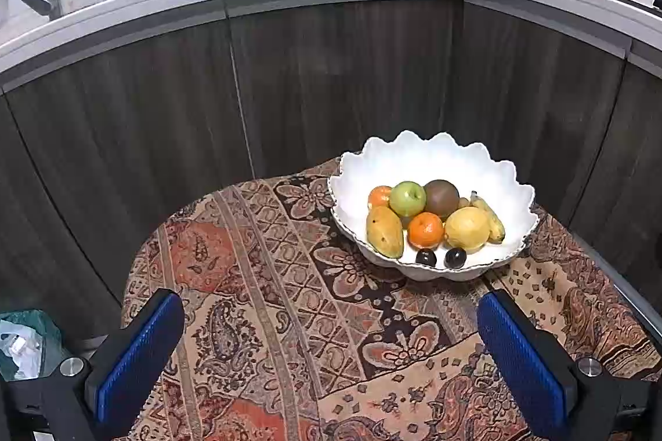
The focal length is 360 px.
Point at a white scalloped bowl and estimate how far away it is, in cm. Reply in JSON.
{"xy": [407, 159], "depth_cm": 55.8}
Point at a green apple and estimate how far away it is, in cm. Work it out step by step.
Position in the image: (407, 197)
Edge pixels: (389, 199), (426, 199)
Apparent size = 426 − 389 = 37 px
Physical size ≈ 4.8 cm
Distance from the camera = focal length × physical size ÷ apparent size = 360 × 4.8 ÷ 37 = 46.7 cm
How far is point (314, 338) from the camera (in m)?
0.36
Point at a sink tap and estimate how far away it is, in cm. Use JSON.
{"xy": [49, 7], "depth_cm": 60.8}
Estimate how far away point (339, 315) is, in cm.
38.7
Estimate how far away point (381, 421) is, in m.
0.28
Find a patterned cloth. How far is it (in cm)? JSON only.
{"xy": [326, 401], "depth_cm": 30.2}
